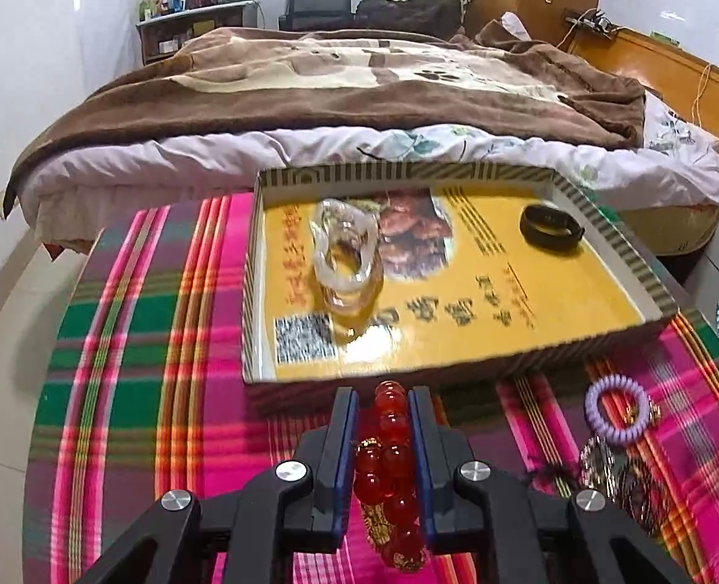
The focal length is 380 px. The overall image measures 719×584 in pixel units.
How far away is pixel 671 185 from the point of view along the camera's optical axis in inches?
26.68

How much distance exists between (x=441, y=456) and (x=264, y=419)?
0.493 feet

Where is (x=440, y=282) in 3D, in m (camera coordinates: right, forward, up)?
(0.061, 0.281, 0.007)

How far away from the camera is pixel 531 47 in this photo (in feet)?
4.77

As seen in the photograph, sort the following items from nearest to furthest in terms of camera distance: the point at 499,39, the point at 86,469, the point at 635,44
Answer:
1. the point at 86,469
2. the point at 635,44
3. the point at 499,39

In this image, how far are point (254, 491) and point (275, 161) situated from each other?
58.6 centimetres

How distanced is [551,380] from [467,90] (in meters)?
0.90

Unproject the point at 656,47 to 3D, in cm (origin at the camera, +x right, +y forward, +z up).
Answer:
(133.2, 105.1, 114.6)

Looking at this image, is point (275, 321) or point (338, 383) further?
point (275, 321)

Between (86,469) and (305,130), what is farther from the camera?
(305,130)

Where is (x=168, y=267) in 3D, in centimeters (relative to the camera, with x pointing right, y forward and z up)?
(-16.2, 29.1, 2.1)

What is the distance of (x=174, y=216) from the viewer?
34.2 cm

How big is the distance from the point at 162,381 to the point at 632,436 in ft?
1.00

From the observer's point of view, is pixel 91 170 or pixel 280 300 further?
pixel 91 170

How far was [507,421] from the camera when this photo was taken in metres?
0.21

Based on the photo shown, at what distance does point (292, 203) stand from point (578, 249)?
282 mm

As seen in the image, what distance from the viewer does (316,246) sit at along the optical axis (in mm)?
254

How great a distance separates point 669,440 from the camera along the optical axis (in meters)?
0.18

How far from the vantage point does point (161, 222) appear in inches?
13.22

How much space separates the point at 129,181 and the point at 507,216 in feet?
1.93

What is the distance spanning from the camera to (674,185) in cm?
67.9

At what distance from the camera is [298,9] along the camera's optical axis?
2027 millimetres

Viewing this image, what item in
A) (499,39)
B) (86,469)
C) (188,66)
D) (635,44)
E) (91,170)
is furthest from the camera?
(499,39)
